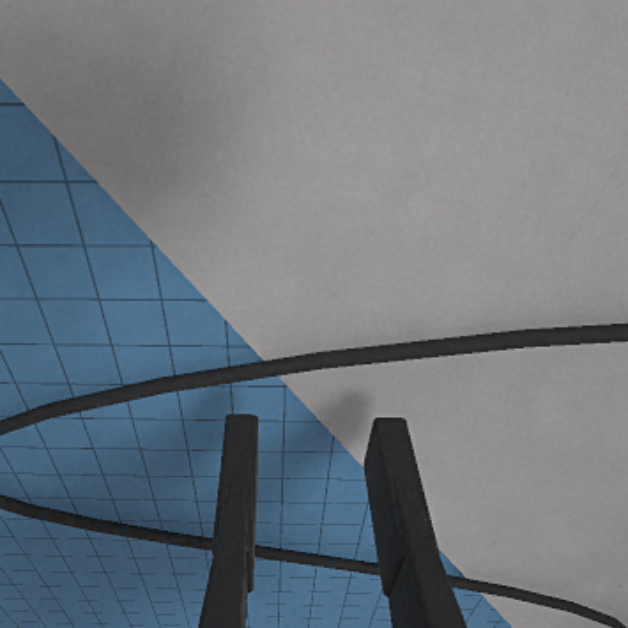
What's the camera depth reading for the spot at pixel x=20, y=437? 128 millimeters.
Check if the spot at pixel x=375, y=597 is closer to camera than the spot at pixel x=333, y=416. No.
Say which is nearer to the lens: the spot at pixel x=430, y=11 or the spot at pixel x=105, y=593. The spot at pixel x=430, y=11.
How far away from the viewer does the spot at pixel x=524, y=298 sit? 105 millimeters.
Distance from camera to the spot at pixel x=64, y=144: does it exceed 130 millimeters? No.
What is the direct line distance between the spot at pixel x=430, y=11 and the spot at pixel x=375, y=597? 206 millimeters.
